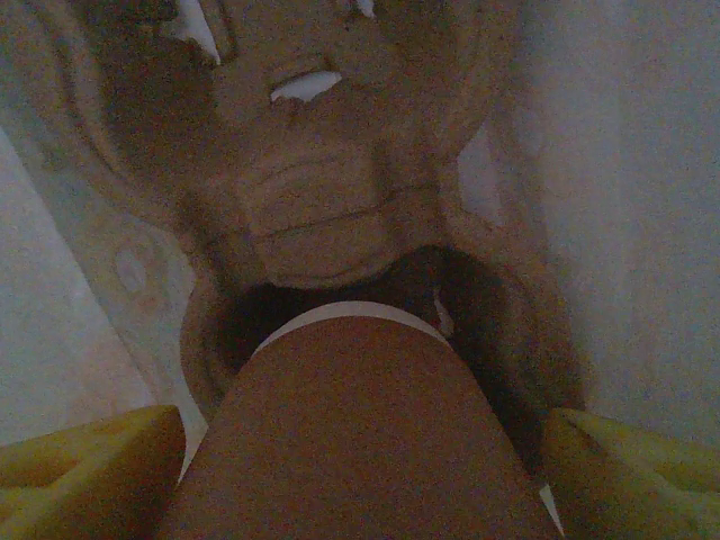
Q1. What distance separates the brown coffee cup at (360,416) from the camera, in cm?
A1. 6.8 centimeters

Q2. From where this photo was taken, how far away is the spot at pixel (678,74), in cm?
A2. 13.1 centimeters

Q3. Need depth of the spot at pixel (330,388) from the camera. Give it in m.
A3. 0.074 meters

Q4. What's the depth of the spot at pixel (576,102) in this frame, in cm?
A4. 13.5 centimeters

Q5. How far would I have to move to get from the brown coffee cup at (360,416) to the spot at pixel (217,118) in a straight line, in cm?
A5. 9.9 centimeters

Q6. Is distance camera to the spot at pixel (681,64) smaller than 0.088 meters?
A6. no

